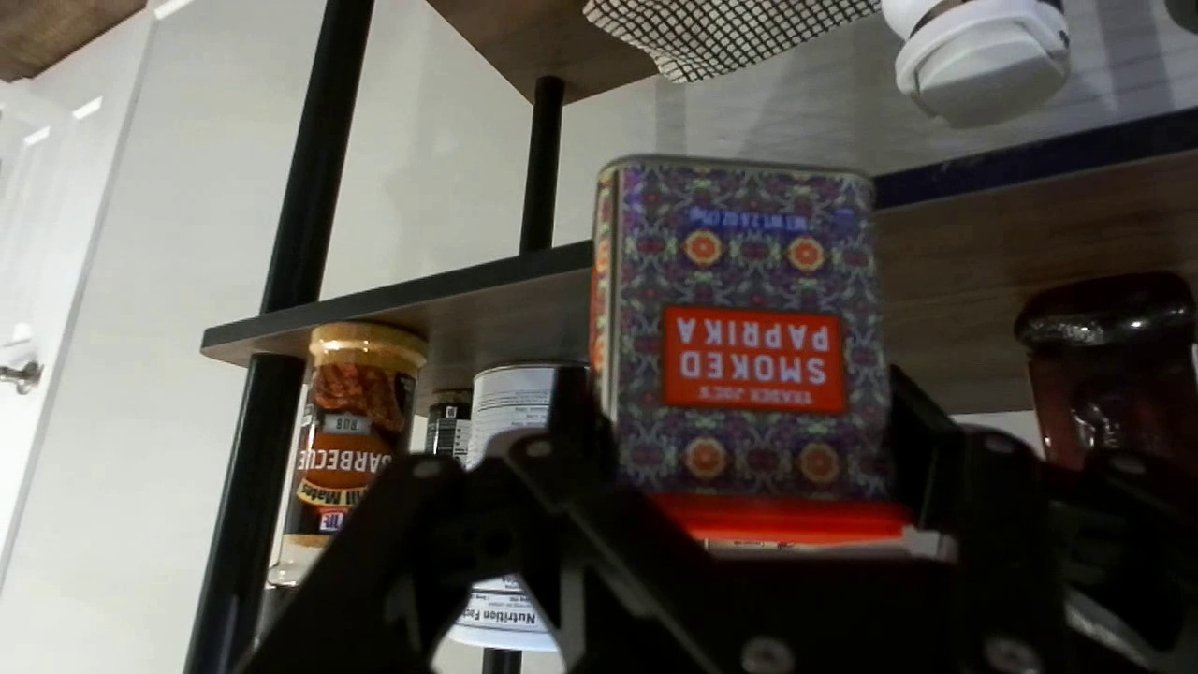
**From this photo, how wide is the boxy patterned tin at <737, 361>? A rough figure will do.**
Approximately 6 centimeters.

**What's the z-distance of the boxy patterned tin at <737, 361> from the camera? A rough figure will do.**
I'd say 13 centimeters.

